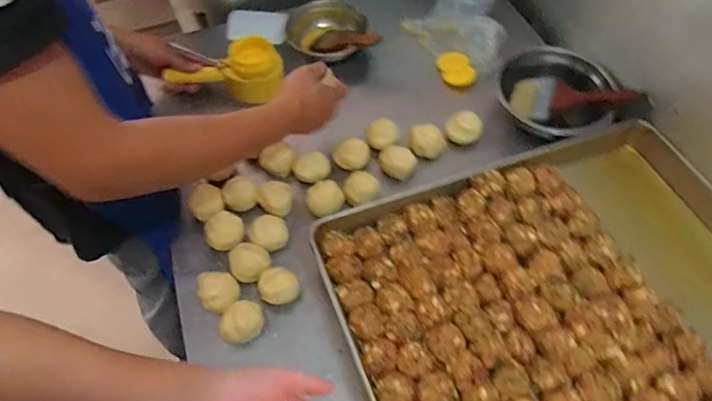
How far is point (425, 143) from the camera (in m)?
0.752
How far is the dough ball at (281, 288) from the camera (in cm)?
64.7
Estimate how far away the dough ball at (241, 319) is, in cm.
61.9
